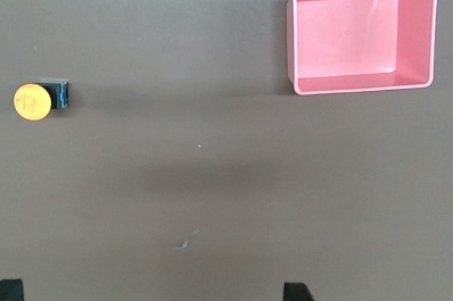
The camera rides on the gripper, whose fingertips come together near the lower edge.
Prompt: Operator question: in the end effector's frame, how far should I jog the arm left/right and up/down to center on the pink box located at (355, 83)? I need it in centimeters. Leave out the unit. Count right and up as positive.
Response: [20.2, 7.7]

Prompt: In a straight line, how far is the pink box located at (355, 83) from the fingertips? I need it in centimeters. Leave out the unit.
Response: 40.1

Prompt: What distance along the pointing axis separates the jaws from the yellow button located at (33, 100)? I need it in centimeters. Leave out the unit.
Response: 30.4

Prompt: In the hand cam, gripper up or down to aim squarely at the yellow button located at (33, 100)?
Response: up

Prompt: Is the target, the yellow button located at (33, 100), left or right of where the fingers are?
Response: left

